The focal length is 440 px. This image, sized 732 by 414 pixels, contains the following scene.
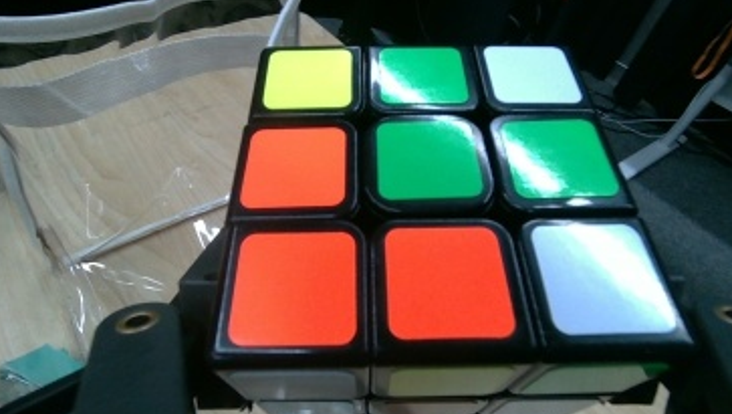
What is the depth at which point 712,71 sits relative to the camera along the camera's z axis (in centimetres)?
148.3

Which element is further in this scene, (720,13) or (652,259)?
(720,13)

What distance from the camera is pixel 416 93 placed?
0.085 m

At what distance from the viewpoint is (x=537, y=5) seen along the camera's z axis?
1704 mm

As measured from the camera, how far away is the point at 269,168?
0.076m

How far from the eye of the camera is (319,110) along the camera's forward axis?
0.083 m

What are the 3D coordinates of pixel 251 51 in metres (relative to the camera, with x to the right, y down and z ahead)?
(-0.076, -0.103, 0.289)

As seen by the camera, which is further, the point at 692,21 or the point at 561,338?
the point at 692,21

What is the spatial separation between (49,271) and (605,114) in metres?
1.945

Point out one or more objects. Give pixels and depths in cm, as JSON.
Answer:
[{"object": "cube", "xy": [430, 188], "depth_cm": 7.3}]

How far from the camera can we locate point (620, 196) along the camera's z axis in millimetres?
71

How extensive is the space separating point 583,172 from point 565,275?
0.020 metres

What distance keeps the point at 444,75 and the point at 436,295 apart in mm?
46

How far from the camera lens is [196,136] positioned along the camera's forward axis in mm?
454

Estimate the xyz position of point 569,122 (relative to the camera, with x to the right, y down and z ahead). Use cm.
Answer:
(3.8, -1.6, 8.0)

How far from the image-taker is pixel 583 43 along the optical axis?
191.4 centimetres
